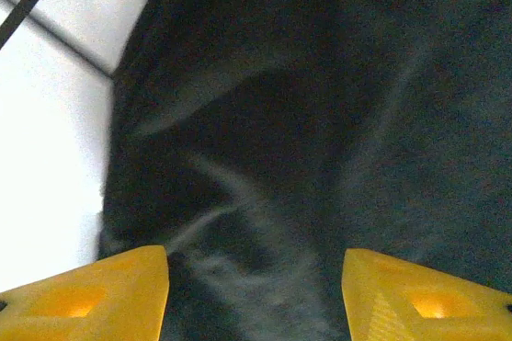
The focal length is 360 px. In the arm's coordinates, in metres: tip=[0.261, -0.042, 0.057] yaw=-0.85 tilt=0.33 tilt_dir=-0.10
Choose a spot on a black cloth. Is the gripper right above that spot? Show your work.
Black cloth: pixel (330, 79)
Where the gripper would land: (224, 194)
Gap right in the image ≈ 0.039 m
Gap up in the image ≈ 0.043 m
Image right, in the arm's axes = (cos(yaw), sin(yaw)) = (cos(-0.85), sin(-0.85)) = (0.660, -0.751)
Image up, in the arm's axes = (-sin(yaw), cos(yaw)) = (0.751, 0.660)
Move = gap right × image right + gap up × image up = 0.039 × (0.660, -0.751) + 0.043 × (0.751, 0.660) = (0.058, -0.001) m
New position = tip + move = (0.261, -0.042) + (0.058, -0.001) = (0.319, -0.043) m
Distance to move = √(0.058² + (-0.001)²) = 0.058 m
Lined up (within 0.02 m)? 0.058 ≥ 0.02, so no
